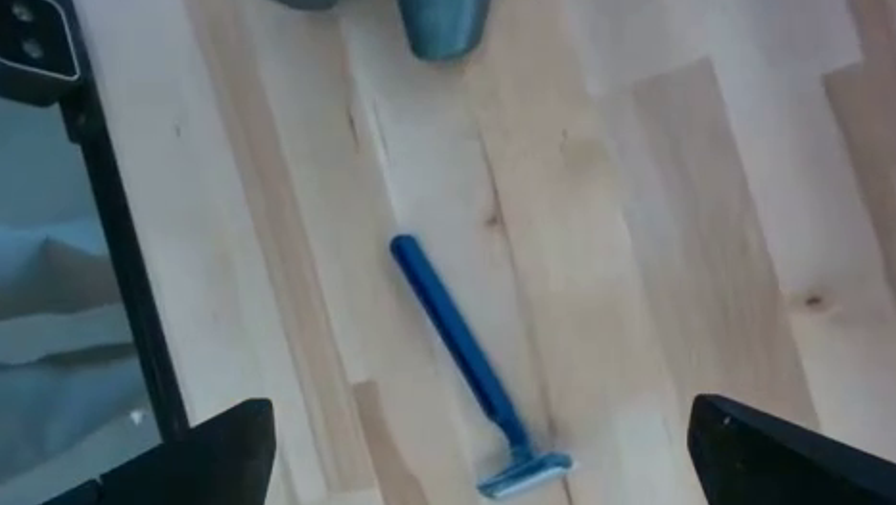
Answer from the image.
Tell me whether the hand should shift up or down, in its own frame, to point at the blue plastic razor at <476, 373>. down
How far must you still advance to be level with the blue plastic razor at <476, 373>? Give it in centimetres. about 13.6 cm
